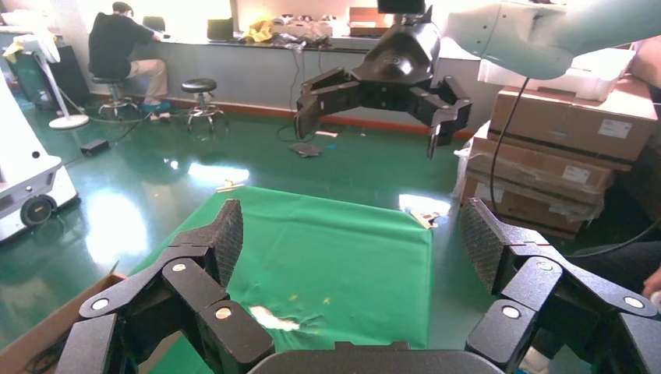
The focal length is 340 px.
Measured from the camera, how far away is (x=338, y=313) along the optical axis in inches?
24.39

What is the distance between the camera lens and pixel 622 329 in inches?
3.28

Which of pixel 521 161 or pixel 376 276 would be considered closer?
pixel 376 276

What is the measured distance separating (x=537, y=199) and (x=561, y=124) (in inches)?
16.76

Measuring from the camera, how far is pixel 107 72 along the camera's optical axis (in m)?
3.653

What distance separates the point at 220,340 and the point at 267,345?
0.037ft

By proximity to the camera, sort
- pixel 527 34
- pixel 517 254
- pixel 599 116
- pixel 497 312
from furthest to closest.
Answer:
pixel 599 116
pixel 527 34
pixel 517 254
pixel 497 312

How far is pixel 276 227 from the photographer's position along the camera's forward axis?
0.828 m

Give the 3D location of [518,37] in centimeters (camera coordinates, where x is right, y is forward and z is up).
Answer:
(30.4, 54.6, 24.9)

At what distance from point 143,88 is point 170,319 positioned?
4502mm

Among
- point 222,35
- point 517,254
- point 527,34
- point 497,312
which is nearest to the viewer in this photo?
point 497,312

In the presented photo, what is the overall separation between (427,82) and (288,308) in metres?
0.468

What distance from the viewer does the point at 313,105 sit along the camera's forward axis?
0.333m

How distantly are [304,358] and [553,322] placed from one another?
0.080 metres

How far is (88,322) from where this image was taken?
0.084 m

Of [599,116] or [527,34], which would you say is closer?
[527,34]

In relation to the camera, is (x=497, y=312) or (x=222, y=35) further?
(x=222, y=35)

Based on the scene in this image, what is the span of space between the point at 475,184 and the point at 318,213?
4.793 ft

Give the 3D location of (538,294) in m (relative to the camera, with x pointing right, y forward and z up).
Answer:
(0.057, 0.092, -0.028)

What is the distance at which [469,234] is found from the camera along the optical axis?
0.147 m

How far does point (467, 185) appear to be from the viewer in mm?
2058

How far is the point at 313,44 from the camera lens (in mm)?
3338

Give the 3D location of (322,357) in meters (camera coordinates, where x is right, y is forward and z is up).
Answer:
(-0.002, 0.070, -0.034)
